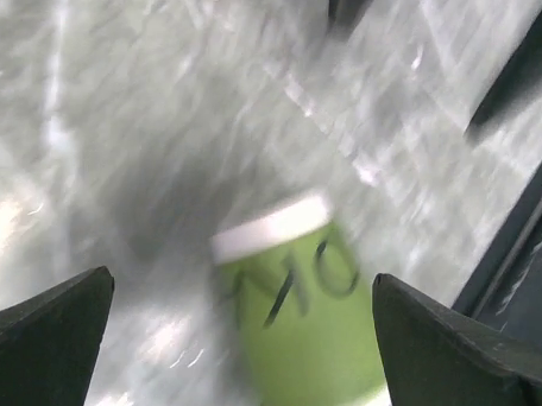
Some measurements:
Q: For the next grasp on the cup @ (301, 293), shift left or shift right?
A: right
Q: Robot self-check: advance 1 cm in gripper direction; still short of the cup @ (301, 293)? Reply YES or NO.
A: YES
